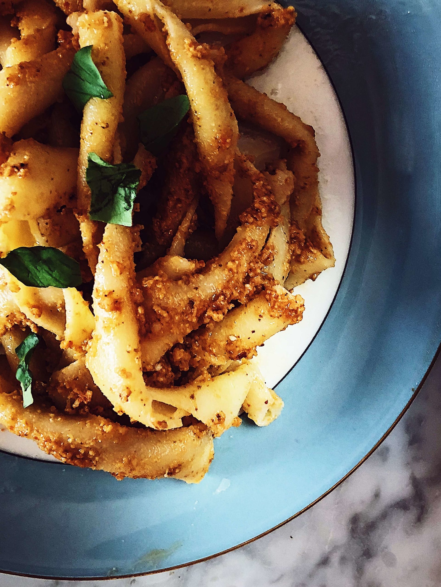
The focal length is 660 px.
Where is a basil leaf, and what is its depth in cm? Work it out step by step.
Position in the image: (24, 367)
Edges: (24, 407), (28, 334)
Size in the image = sqrt((28 - 24)^2 + (407 - 334)^2) = 73 px
Actual size: about 2.4 cm
Depth = focal length * actual size / size in the image = 660 * 2.4 / 73 = 21.7 cm
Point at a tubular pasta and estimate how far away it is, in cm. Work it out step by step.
Position in the image: (99, 112)
Edges: (90, 269), (106, 12)
Size in the image = sqrt((106 - 90)^2 + (269 - 12)^2) = 257 px
Actual size: about 7.6 cm
Depth = focal length * actual size / size in the image = 660 * 7.6 / 257 = 19.5 cm
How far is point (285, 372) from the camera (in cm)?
25.8
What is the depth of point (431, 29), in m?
0.238
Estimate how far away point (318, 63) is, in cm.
24.3
